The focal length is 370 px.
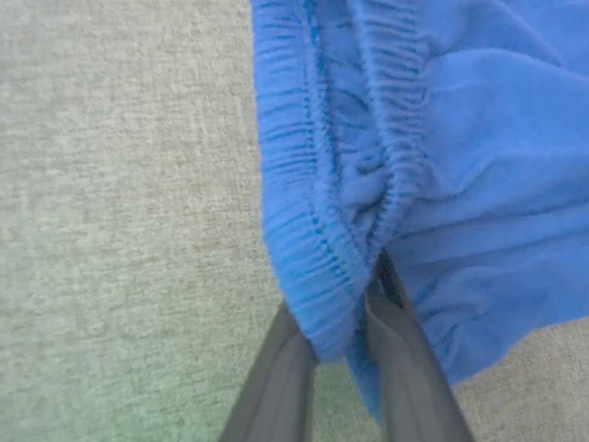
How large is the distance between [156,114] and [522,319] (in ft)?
0.43

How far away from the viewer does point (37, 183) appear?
10.9cm

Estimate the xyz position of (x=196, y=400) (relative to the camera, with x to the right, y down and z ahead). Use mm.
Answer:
(-25, 47, 99)

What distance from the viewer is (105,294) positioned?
0.10 meters

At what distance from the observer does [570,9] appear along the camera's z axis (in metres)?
0.13

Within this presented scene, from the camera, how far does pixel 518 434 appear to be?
0.10m

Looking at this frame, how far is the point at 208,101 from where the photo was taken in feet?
0.39

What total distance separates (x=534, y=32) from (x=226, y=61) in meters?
0.11

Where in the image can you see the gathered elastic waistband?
(323, 241)

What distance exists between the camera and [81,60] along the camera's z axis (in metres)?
0.12

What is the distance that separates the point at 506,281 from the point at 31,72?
157mm

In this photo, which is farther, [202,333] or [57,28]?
[57,28]

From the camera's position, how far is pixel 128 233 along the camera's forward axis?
0.350 ft

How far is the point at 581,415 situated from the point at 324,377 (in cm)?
8.7

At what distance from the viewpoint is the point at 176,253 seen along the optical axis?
107mm

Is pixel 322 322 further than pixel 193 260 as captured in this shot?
No

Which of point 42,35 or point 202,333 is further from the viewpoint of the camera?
point 42,35

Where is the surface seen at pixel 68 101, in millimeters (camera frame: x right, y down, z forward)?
(-64, -34, 116)
